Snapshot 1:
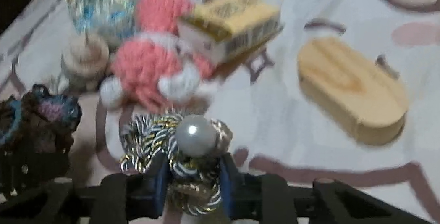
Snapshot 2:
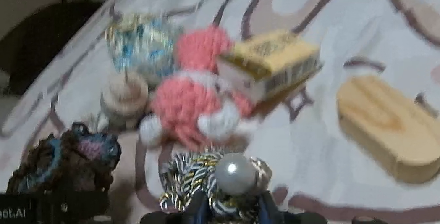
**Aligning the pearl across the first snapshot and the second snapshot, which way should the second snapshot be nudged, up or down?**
up

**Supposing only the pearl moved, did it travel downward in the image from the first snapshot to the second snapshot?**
yes

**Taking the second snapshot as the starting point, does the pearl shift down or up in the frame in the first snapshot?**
up

